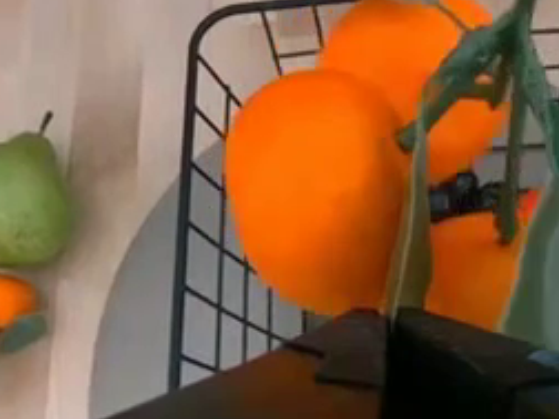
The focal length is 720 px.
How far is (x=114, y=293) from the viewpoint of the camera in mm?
441

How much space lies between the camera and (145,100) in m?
0.493

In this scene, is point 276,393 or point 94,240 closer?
point 276,393

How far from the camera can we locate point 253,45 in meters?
0.493

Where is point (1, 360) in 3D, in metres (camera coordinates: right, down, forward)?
(-0.167, 0.091, 0.439)

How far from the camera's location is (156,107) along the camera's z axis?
0.489 metres

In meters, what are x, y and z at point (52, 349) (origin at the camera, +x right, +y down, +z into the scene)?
(-0.135, 0.084, 0.435)

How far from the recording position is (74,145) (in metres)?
0.490

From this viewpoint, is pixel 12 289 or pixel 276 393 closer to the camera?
pixel 276 393

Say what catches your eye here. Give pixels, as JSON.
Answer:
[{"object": "basket", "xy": [200, 151]}]

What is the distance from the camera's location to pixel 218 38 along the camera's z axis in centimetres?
50.1

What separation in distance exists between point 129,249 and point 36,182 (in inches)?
2.80

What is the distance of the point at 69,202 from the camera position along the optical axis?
432mm

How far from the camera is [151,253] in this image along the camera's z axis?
1.465 feet

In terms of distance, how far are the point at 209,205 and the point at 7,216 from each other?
0.117 meters

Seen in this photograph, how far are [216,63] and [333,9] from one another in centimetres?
8.8

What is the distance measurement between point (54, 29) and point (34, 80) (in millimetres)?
43
